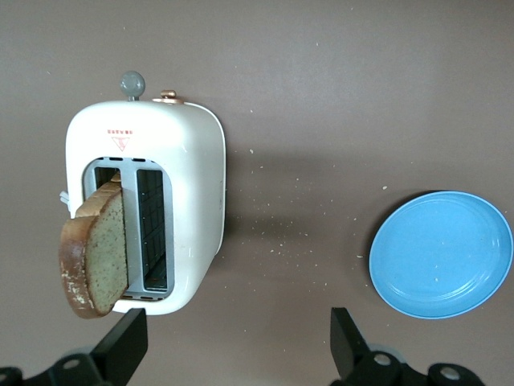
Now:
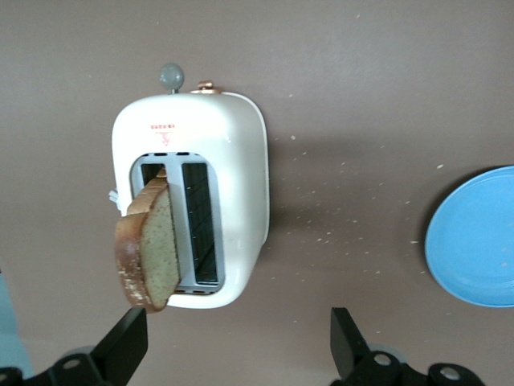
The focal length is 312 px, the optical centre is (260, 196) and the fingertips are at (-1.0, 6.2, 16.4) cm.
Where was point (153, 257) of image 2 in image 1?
[99, 261]
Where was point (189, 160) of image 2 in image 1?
[145, 166]
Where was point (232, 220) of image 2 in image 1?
[184, 228]
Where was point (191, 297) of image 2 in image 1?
[138, 303]
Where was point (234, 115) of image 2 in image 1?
[193, 126]
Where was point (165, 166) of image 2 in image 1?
[120, 171]
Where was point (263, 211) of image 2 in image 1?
[217, 221]
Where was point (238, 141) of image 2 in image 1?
[195, 151]
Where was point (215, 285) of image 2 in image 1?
[164, 292]
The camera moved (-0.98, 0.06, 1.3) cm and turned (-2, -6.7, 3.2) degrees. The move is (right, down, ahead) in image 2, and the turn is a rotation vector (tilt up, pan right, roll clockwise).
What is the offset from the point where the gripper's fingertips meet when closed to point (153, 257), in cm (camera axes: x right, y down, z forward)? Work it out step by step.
In image 1: (99, 261)
Lens distortion: small
With the camera's turn undone = (99, 261) rotated by (2, 6.7, -3.2) degrees = (147, 254)
Shift in x = 147 - 153 = -6 px, too small to triangulate
Estimated depth ≈ 26.5 cm
Right of the camera = (x - centre x) * depth / focal length = (153 - 260) * 26.5 / 312 = -9.1 cm
Down from the camera = (y - centre y) * depth / focal length = (257 - 196) * 26.5 / 312 = 5.2 cm
From the fingertips = (right, down, depth) - fingertips = (-9.1, 5.2, 26.5) - (-1.0, 6.2, 16.4) = (-8.1, -1.0, 10.1) cm
Would closing now pinch that exact spot? no
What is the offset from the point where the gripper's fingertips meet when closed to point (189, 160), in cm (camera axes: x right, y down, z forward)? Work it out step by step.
In image 1: (145, 166)
Lens distortion: small
With the camera's turn undone = (145, 166) rotated by (2, 6.7, -3.2) degrees = (183, 161)
Shift in x = 183 - 189 = -6 px, too small to triangulate
Estimated depth ≈ 28.9 cm
Right of the camera = (x - centre x) * depth / focal length = (189 - 260) * 28.9 / 312 = -6.6 cm
Down from the camera = (y - centre y) * depth / focal length = (160 - 196) * 28.9 / 312 = -3.3 cm
From the fingertips = (right, down, depth) - fingertips = (-6.6, -3.3, 28.9) - (-1.0, 6.2, 16.4) = (-5.6, -9.5, 12.5) cm
Would closing now pinch that exact spot? no
